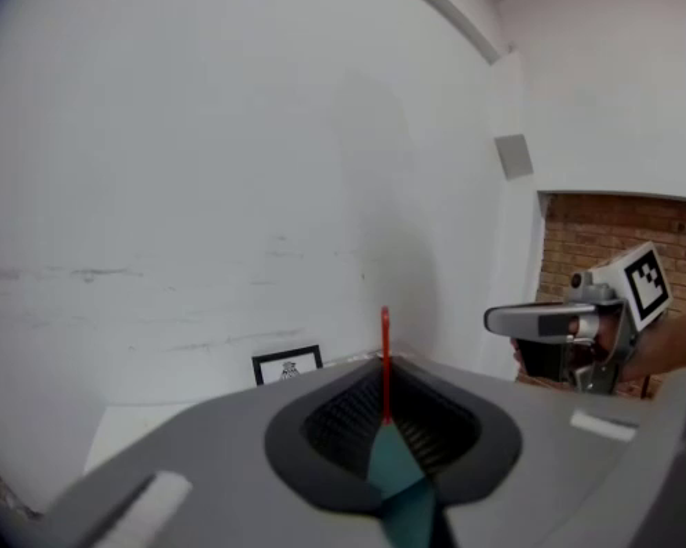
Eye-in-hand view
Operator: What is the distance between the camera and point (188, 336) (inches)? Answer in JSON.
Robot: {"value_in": 14.3}
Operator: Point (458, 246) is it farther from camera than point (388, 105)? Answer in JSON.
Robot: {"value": true}
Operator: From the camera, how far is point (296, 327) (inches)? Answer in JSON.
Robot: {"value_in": 18.4}
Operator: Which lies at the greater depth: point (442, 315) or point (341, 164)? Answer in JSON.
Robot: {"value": "point (442, 315)"}
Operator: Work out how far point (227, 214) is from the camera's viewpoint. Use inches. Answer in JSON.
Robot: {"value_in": 14.1}
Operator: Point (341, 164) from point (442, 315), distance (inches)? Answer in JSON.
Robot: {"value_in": 24.3}
